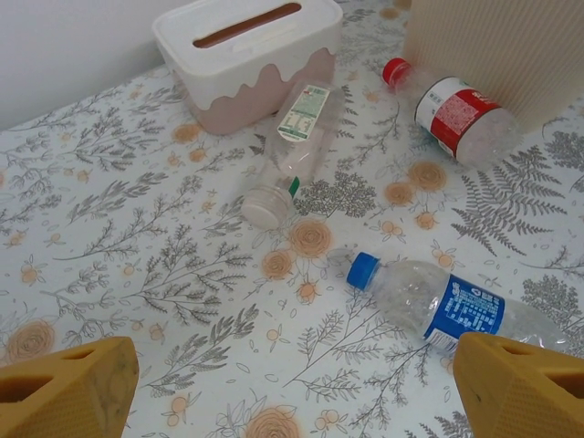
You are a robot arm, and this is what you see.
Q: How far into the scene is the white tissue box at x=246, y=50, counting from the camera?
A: Roughly 14.1 inches.
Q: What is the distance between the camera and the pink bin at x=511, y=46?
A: Roughly 13.1 inches.
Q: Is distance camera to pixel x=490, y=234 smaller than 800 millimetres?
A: Yes.
